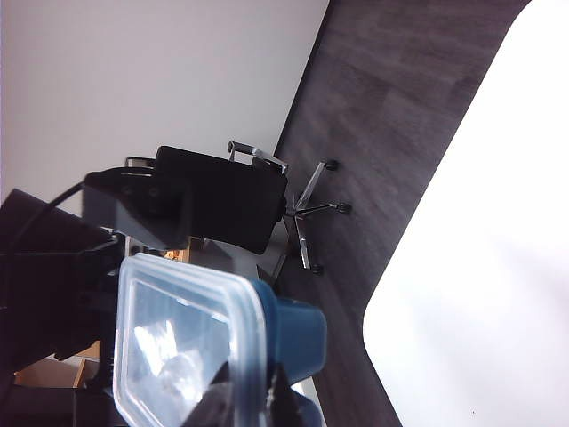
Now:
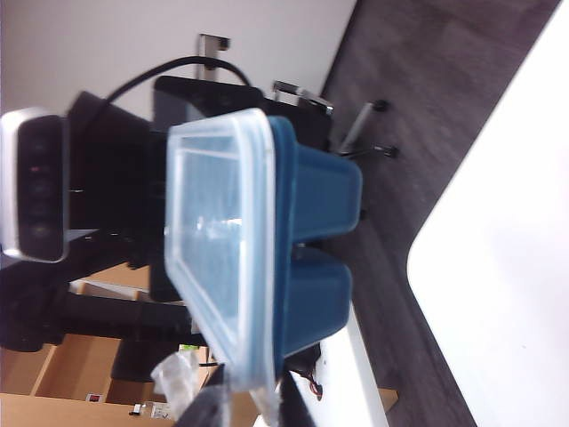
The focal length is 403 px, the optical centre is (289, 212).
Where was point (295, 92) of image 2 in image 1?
[250, 152]
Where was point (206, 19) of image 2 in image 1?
[162, 84]
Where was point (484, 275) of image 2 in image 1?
[433, 344]
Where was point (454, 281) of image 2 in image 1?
[406, 350]
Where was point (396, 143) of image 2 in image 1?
[348, 200]
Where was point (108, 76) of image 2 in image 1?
[58, 138]
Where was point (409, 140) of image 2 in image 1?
[360, 198]
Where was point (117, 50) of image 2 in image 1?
[70, 113]
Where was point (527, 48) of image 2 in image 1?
[459, 116]
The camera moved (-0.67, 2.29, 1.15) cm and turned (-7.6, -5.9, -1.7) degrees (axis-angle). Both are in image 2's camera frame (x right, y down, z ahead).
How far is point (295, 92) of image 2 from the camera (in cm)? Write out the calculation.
Match in image 1: (250, 152)
Lens distortion: small
Without the rotation = (250, 152) rotated by (7.6, 5.9, 1.7) degrees = (294, 96)
Disparity in y = 96 - 92 = 4 px, too small to triangulate
Depth ≈ 244.4 cm
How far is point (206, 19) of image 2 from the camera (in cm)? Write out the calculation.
Match in image 1: (162, 84)
Lens distortion: small
Without the rotation = (162, 84) rotated by (7.6, 5.9, 1.7) degrees = (206, 23)
Disparity in y = 23 - 19 = 4 px, too small to triangulate
Depth ≈ 296.2 cm
